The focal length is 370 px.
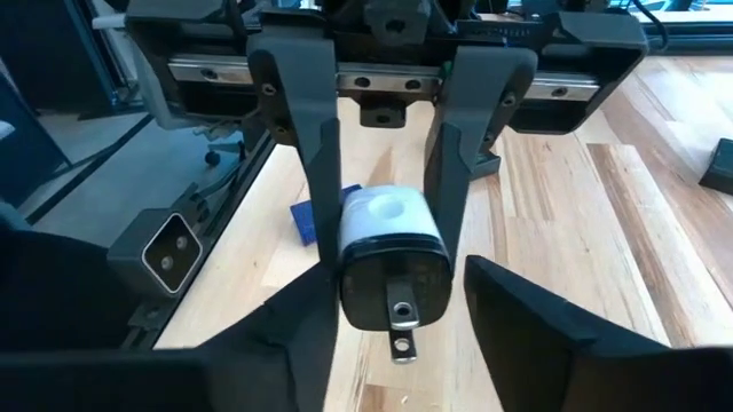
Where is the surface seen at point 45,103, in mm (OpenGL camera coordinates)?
(-2084, 647, -2318)

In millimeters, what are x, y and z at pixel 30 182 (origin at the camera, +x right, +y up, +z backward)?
(-1637, 111, -1743)

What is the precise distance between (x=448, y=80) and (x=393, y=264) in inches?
2.84

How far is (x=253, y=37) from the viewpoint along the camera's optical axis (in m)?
0.12

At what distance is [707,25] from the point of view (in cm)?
52.3

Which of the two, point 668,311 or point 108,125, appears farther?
point 108,125

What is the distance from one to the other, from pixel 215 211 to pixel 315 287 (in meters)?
0.27

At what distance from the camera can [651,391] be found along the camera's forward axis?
0.04 m

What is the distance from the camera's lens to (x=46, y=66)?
7.138 ft

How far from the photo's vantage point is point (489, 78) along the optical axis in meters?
0.12

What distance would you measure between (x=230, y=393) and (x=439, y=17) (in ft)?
0.45

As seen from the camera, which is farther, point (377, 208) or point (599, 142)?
point (599, 142)

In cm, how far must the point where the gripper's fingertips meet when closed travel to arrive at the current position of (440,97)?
7.1

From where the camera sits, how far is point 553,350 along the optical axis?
0.209ft

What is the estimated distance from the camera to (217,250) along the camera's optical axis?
0.29 meters

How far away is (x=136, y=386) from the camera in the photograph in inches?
1.38

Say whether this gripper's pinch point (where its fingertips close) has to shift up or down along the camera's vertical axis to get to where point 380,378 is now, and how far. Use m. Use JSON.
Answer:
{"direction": "down", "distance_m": 0.082}

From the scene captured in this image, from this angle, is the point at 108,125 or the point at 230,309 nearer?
the point at 230,309

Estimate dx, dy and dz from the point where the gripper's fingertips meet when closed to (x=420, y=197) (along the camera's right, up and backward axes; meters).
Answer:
(0.004, 0.021, -0.007)

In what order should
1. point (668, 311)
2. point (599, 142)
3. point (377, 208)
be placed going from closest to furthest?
point (377, 208) < point (668, 311) < point (599, 142)

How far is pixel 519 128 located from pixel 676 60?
0.48 m

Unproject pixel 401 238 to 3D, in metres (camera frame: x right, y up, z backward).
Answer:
(0.007, -0.008, -0.095)

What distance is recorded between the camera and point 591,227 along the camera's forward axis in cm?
28.8

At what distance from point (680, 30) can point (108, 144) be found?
239.1 centimetres

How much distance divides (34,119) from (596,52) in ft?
7.88

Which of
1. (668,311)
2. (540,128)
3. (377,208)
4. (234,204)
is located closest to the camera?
(377,208)

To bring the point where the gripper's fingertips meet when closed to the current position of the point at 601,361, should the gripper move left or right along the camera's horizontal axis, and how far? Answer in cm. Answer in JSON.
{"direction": "right", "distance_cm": 2.2}
